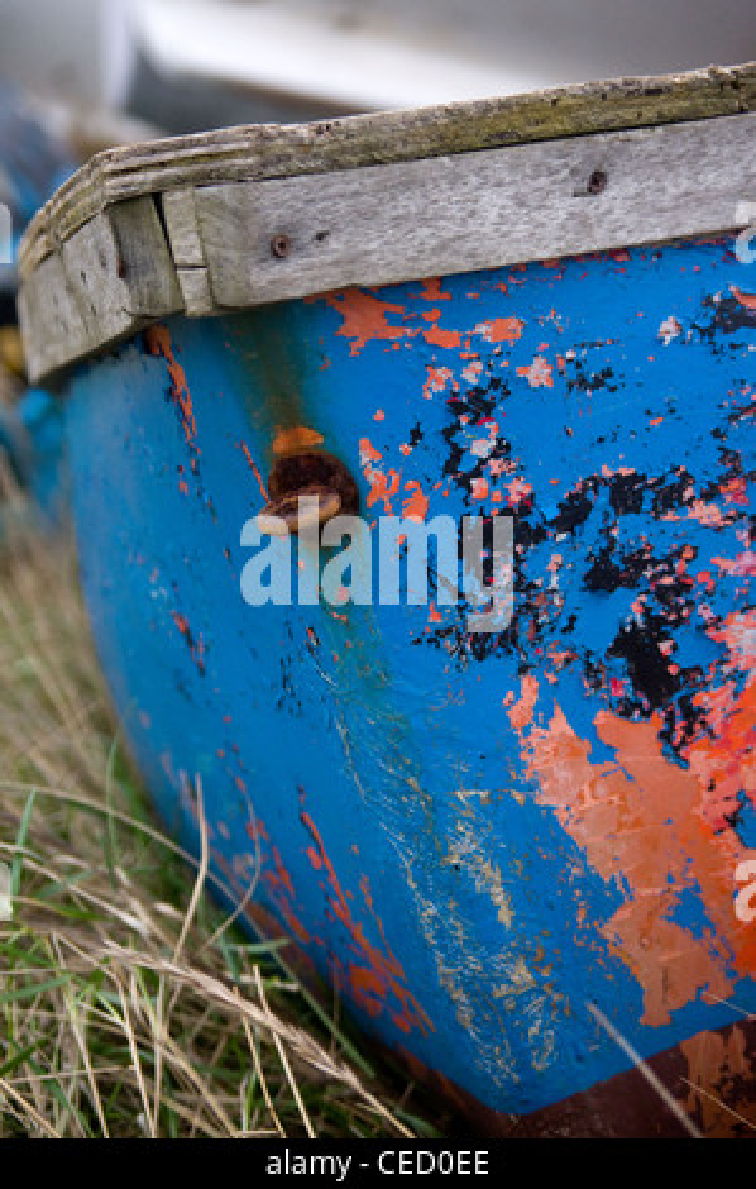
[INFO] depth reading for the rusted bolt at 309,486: 80.6 centimeters
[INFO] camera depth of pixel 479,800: 83.4 centimeters
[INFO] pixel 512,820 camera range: 83.8 centimeters
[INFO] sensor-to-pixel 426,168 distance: 76.3 centimeters
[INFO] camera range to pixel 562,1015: 86.6 centimeters
